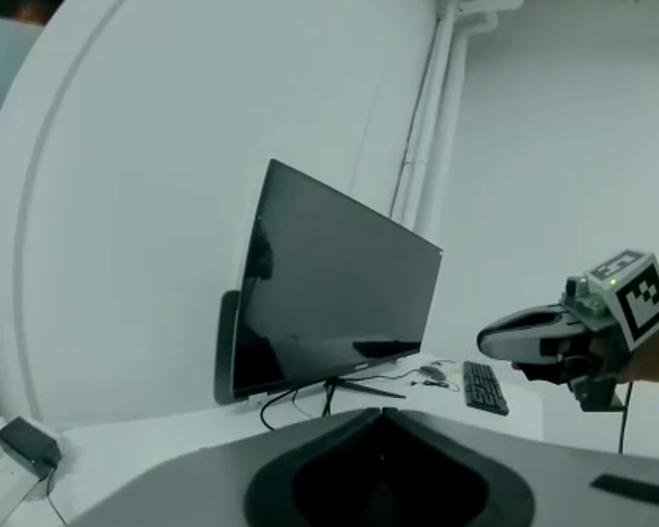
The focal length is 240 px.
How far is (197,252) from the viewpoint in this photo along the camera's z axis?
1.578ft

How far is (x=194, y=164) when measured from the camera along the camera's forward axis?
1.496 feet

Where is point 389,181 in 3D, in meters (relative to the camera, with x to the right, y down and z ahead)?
(0.221, -0.320, 0.885)

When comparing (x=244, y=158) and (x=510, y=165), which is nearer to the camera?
(x=244, y=158)

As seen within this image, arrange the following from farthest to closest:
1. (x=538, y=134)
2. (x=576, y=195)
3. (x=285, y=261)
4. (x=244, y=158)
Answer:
(x=538, y=134)
(x=576, y=195)
(x=244, y=158)
(x=285, y=261)

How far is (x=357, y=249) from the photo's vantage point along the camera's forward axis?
19.11 inches

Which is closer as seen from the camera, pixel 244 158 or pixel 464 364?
pixel 244 158

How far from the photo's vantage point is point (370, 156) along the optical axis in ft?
2.611

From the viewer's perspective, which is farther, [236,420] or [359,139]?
[359,139]

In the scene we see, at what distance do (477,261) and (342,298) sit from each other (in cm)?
77.8

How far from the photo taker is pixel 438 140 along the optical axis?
1020 mm

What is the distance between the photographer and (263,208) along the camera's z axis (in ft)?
1.145

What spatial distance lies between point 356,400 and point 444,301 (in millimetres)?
673

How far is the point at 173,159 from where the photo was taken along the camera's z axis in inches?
16.89

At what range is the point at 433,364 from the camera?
0.911 meters

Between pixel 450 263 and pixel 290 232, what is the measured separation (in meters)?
0.873

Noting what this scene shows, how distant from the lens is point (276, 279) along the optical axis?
37.7cm

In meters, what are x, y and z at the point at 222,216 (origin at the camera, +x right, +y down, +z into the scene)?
(-0.230, -0.103, 0.508)

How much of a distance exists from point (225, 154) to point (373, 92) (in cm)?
57.5

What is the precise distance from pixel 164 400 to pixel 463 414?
75.7 cm

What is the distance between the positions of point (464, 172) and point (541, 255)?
0.529 metres

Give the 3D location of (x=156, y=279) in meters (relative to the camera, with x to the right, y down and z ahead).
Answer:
(-0.340, 0.022, 0.432)

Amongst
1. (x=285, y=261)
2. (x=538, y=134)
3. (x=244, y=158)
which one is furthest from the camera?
(x=538, y=134)
